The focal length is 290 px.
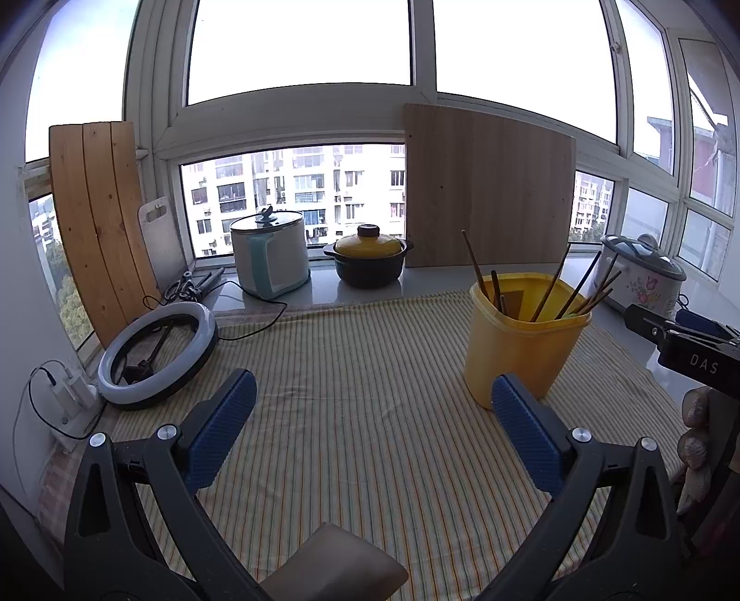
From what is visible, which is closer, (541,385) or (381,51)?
(541,385)

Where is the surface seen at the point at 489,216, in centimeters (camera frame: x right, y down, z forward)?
(31.4, -20.4, 69.2)

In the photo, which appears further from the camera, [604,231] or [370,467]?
[604,231]

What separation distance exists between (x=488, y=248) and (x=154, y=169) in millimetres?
927

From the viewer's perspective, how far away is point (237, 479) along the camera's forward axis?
229mm

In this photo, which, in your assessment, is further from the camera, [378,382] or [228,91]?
[228,91]

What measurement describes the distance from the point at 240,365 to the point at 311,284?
28.8 cm

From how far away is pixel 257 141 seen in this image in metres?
0.58

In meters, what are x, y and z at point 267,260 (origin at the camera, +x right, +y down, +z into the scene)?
(-0.195, -0.061, 0.509)

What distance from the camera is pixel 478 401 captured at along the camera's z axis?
0.32 meters

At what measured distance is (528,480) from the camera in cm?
22.1

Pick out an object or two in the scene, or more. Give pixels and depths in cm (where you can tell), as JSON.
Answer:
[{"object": "chopsticks", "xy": [575, 291], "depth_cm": 28.4}, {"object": "yellow lid", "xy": [369, 246], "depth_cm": 59.1}, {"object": "leaning wooden board", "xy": [486, 185], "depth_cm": 65.6}, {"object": "white cooker", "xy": [271, 257], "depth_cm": 52.5}, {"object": "tub", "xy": [518, 352], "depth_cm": 25.8}, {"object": "ring light", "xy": [157, 354]}]

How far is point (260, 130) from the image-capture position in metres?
0.56

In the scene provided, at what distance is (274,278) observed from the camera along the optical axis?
549mm

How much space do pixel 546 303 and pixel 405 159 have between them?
1.489 ft

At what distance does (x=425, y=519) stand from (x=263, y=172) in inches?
30.62

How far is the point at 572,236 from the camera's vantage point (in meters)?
0.90

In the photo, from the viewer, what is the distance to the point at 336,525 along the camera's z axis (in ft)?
0.65
